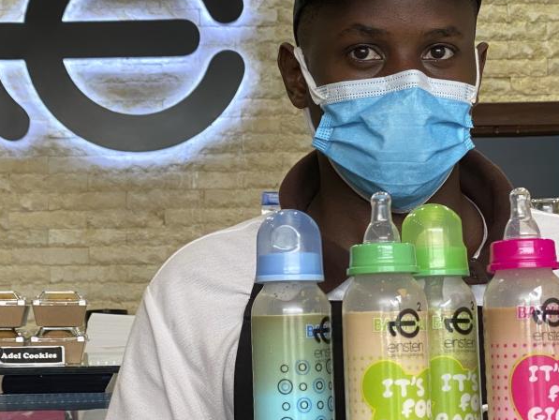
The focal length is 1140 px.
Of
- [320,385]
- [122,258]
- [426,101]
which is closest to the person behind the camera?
[320,385]

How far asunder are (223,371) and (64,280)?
4204 mm

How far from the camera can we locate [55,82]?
5346 mm

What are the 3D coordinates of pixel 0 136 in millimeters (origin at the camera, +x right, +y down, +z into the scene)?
(-1313, -347, 5326)

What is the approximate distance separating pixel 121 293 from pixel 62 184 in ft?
1.93

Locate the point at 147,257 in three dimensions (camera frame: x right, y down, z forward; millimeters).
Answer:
(-623, 223, 5353)

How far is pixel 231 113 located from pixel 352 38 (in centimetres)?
422

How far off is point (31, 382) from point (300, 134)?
3.50 m

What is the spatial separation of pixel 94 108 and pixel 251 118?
0.74 m

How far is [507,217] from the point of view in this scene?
49.5 inches

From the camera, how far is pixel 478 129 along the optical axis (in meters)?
5.54

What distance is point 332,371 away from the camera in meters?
1.04

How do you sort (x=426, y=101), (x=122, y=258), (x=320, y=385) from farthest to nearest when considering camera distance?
(x=122, y=258), (x=426, y=101), (x=320, y=385)

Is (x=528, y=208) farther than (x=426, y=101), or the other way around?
(x=426, y=101)

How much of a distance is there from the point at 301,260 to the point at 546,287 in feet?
0.69

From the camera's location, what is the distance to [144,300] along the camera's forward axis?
1267 millimetres

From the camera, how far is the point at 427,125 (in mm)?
1241

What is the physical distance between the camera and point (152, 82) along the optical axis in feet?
17.7

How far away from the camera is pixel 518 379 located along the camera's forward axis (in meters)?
0.97

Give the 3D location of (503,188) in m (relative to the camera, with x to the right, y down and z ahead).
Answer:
(0.25, -0.02, 1.30)

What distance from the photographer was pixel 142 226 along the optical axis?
535 centimetres

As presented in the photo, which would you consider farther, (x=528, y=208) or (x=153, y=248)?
(x=153, y=248)

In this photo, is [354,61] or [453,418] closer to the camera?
[453,418]
